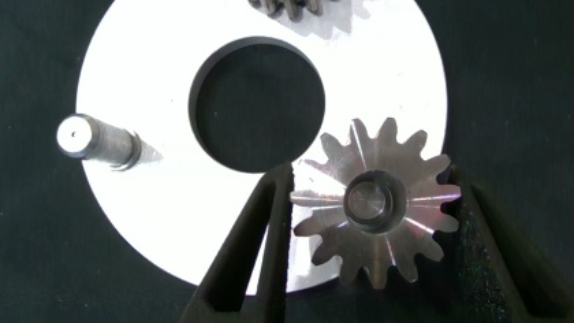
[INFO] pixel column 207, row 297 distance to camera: 8 centimeters
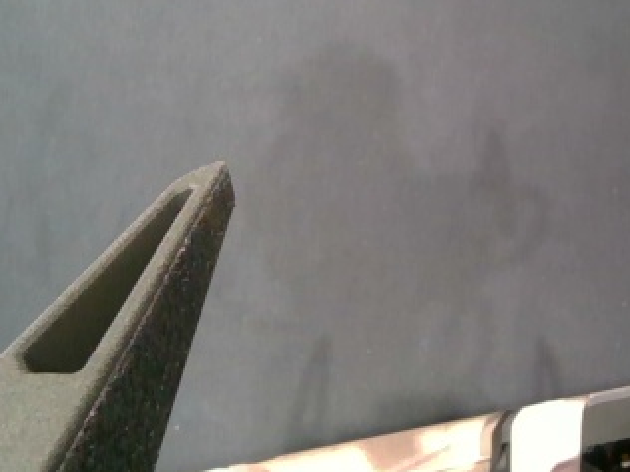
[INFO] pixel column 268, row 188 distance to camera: 34 centimeters
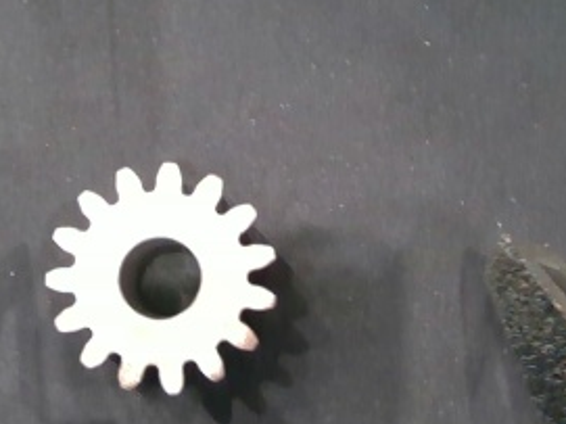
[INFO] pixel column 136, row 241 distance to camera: 12 centimeters
